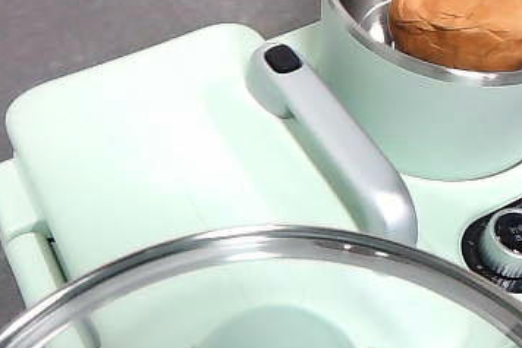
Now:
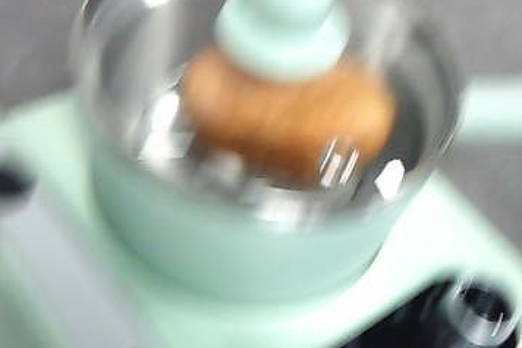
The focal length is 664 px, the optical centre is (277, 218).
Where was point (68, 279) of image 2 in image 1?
[327, 115]
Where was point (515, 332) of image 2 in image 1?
out of view
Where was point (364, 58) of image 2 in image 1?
out of view
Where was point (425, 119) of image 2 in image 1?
out of view
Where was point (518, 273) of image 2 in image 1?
out of view
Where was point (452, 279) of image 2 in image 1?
out of view
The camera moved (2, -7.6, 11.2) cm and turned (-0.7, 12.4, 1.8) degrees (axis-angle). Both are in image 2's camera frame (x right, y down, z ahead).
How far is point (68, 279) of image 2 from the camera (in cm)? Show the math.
Same point in image 1: (327, 115)
Lens distortion: small
With the camera's turn undone = (327, 115) rotated by (0.7, -12.4, -1.8) degrees = (179, 107)
Parallax in y = 107 − 279 = -172 px
Pixels from centre = 107 − 218 = -111 px
Depth = (focal length × move down − pixels from centre × move ahead) ÷ parallax = (664 × (-7.6) − (-111) × 11.2) ÷ (-172) = (-5046.4 − (-1243.2)) ÷ (-172) = -3803.2 ÷ (-172) = 22.1 cm
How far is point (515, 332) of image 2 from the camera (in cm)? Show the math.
Same point in image 1: out of view, so can't triangulate
Depth by eye ≈ 32.0 cm
